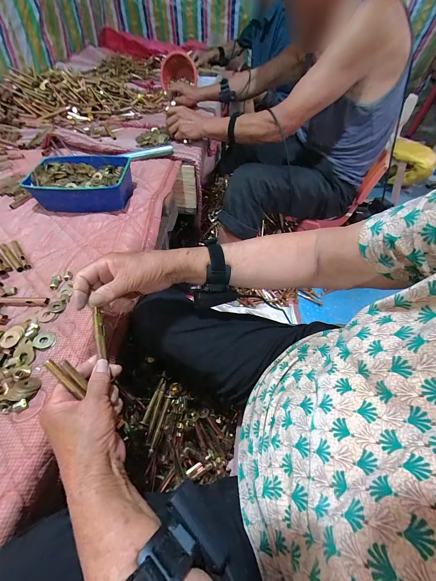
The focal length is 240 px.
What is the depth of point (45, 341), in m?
0.335
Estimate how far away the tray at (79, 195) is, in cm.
53.9
